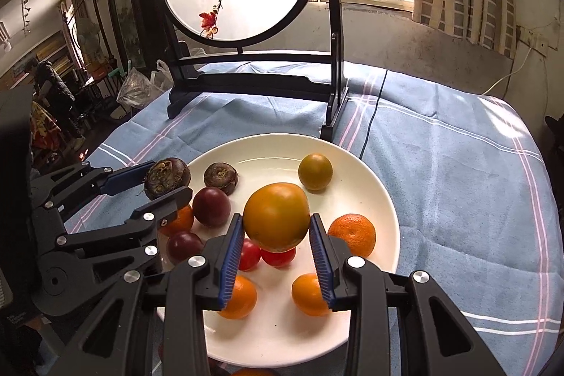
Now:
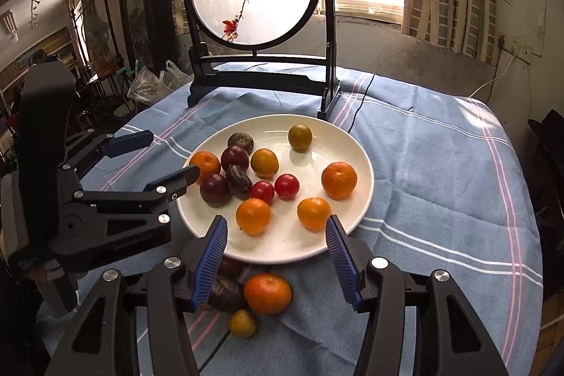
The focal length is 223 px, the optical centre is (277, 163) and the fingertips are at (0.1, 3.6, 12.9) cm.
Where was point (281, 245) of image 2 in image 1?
[271, 331]
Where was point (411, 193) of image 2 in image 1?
[442, 242]
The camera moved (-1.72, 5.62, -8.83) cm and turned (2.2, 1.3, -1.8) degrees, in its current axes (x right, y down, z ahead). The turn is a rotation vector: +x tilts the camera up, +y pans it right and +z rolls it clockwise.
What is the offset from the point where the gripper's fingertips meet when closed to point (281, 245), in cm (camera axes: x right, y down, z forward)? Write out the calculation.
Same point in image 1: (271, 331)
Lens distortion: too large to triangulate
Estimated depth: about 22.9 cm
Right of the camera: about 0.5 cm
Down from the camera: about 8.8 cm
From the fingertips = (right, down, depth) - fingertips = (0.5, 8.8, 22.9) - (0.1, 3.6, 12.9) = (0.4, 5.2, 10.0) cm
Between the fingers? no
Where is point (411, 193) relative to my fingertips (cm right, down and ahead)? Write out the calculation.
Same point in image 1: (442, 242)
Lens distortion: too large to triangulate
Estimated depth: about 26.9 cm
Right of the camera: about 18.8 cm
Down from the camera: about 4.1 cm
From the fingertips = (right, down, depth) - fingertips = (18.8, 4.1, 26.9) - (0.1, 3.6, 12.9) = (18.7, 0.5, 14.0) cm
Between the fingers? no
